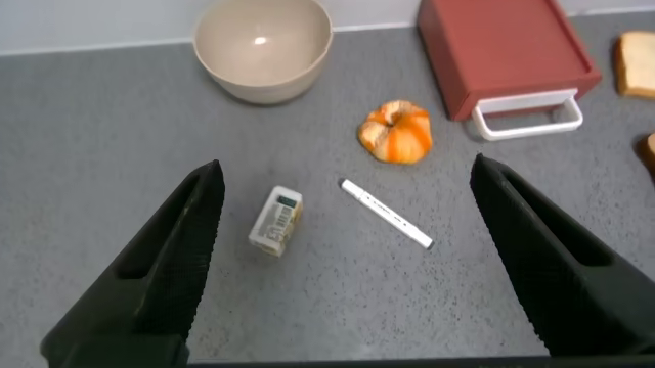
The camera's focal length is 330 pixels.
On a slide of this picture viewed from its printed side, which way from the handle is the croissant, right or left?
left
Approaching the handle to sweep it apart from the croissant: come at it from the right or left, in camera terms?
left
